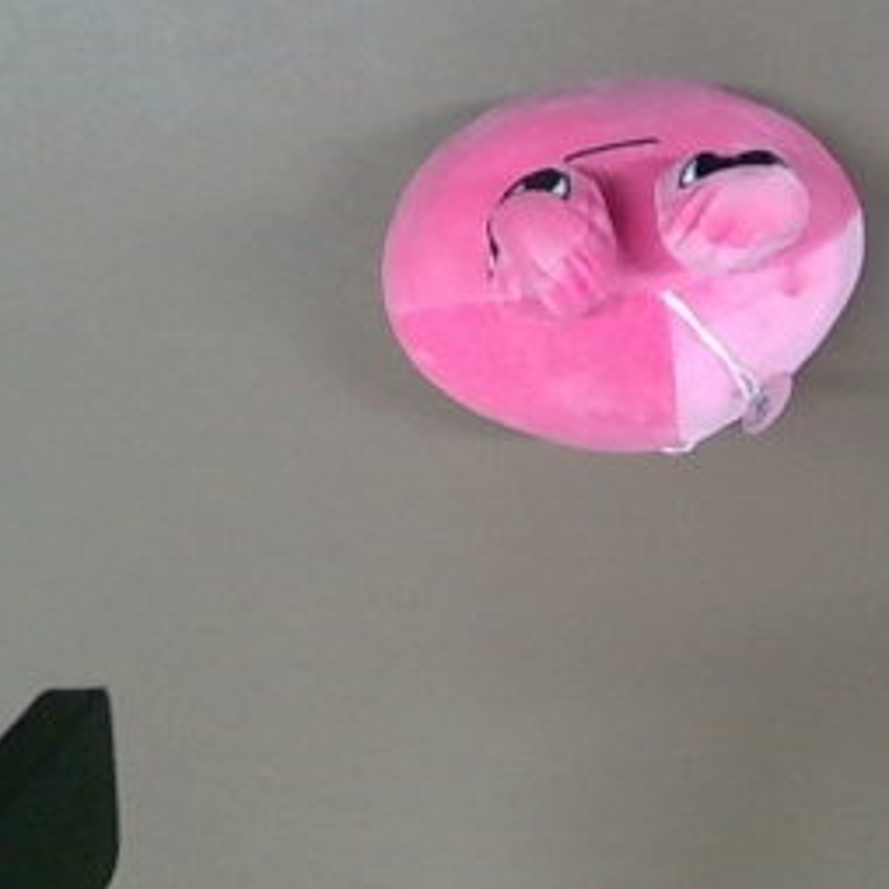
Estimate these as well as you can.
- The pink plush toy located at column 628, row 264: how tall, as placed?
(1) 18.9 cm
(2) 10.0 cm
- 1
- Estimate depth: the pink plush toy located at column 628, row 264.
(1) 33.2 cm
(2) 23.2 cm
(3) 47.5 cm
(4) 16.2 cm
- 3
